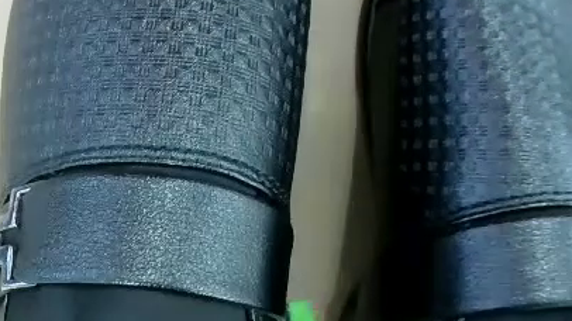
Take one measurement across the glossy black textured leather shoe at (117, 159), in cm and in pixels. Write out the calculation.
Real span: about 7.0 cm
Edges: (1, 151), (291, 173)
Apparent span = sqrt((291 - 1)^2 + (173 - 151)^2) = 291 px
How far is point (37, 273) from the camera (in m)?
0.097
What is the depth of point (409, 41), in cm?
13.9
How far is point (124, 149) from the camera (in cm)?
10.3
